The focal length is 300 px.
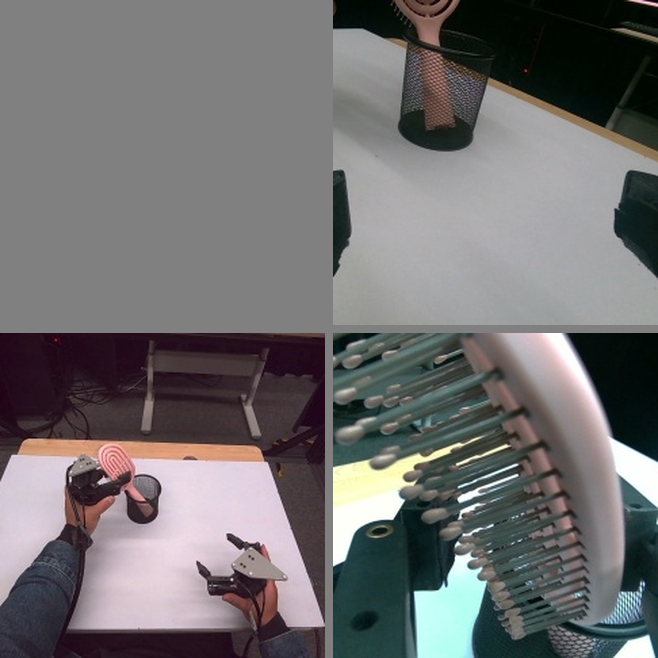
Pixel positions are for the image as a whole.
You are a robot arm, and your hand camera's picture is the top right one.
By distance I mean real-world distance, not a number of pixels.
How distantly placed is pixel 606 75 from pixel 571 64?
193 millimetres

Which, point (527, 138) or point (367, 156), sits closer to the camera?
point (367, 156)

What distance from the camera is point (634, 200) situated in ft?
0.283

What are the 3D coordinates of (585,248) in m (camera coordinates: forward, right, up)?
(0.231, 0.067, -0.065)

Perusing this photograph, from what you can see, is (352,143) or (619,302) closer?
(619,302)

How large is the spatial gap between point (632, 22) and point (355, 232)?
161.5cm

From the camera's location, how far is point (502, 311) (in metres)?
0.168

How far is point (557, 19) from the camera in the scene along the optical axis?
3.612 feet

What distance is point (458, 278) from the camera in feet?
0.580

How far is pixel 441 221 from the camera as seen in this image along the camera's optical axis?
21.2cm

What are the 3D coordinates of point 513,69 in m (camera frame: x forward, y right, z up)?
(1.898, 0.109, 0.589)

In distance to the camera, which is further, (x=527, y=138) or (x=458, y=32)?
(x=527, y=138)

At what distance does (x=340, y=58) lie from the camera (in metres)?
0.435

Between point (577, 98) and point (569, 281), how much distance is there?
1.643 m

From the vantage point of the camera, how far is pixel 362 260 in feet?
0.547

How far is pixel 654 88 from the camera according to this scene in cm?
156.4
